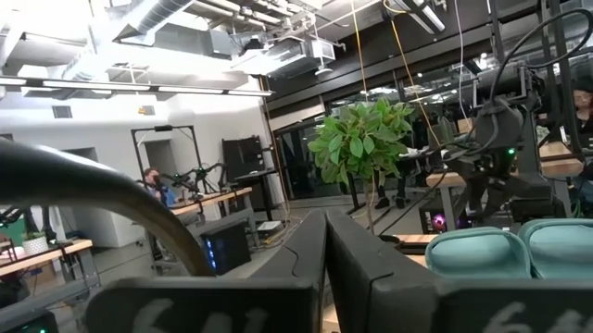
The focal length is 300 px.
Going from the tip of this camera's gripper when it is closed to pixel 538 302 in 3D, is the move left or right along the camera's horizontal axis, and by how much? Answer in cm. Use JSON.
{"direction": "right", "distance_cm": 1.9}

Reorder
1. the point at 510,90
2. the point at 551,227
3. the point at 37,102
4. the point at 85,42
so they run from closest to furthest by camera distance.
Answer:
the point at 551,227, the point at 510,90, the point at 85,42, the point at 37,102

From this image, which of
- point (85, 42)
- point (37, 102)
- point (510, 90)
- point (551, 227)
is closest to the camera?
point (551, 227)

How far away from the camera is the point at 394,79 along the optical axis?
4.751 m

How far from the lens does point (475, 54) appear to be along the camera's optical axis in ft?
13.649

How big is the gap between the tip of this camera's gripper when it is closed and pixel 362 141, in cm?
48.6

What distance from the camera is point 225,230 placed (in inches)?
137.93

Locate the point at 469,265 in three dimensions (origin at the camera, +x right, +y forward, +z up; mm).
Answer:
(200, 349, -112)

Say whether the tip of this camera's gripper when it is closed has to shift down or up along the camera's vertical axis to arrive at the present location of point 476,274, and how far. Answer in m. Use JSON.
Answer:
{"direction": "down", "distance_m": 0.102}

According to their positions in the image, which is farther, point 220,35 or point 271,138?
point 271,138

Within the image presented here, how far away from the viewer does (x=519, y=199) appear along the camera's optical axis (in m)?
0.529

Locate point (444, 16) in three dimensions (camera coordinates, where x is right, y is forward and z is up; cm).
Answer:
(209.4, 427.1, 221.3)

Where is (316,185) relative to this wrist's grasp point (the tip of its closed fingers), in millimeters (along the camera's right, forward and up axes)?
(318, 5394, -264)

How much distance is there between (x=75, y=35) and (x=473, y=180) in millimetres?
4402

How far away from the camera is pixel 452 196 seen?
7.288ft

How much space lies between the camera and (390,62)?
475.2 cm

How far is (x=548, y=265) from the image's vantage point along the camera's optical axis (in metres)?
0.316

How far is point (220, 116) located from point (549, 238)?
532.2cm

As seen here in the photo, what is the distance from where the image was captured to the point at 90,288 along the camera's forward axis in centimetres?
242.2

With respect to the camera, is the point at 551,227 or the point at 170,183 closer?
the point at 551,227

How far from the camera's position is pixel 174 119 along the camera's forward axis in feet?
16.201

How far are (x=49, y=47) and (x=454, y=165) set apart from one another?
14.826ft

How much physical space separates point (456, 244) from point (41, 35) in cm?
453.8

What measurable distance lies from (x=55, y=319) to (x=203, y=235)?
1.436 meters

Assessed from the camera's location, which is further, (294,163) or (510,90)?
(294,163)

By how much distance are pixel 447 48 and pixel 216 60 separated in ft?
10.933

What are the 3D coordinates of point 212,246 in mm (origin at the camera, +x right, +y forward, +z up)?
(-961, 3357, -859)
